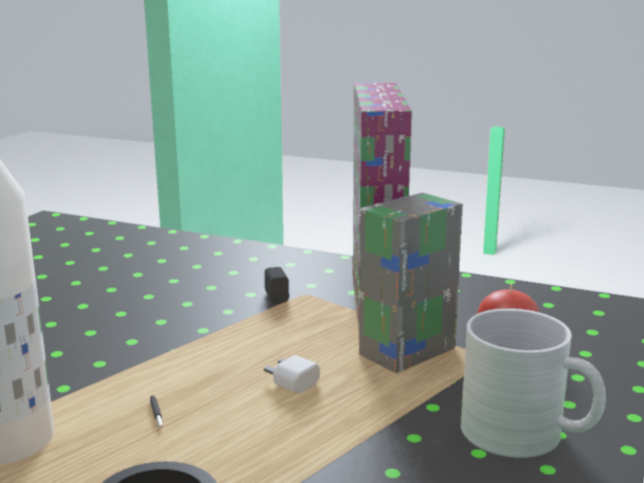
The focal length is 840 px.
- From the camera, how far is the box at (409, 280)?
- 34.1 inches
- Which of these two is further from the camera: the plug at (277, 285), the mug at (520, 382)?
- the plug
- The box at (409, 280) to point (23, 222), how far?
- 15.1 inches
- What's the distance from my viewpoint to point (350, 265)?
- 47.2 inches
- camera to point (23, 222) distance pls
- 27.6 inches
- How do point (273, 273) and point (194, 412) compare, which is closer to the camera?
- point (194, 412)
